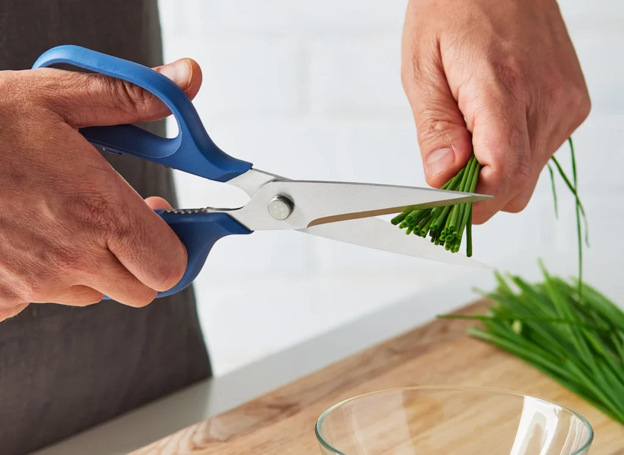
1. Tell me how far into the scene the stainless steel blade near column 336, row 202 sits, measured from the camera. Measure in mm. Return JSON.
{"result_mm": 458}
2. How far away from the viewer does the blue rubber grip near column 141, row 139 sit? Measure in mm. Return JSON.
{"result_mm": 461}
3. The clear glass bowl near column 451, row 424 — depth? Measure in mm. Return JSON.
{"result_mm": 512}
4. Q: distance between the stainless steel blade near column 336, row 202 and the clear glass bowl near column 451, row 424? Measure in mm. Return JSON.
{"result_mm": 132}
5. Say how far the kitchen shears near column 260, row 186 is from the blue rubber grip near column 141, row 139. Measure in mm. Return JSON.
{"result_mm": 56}
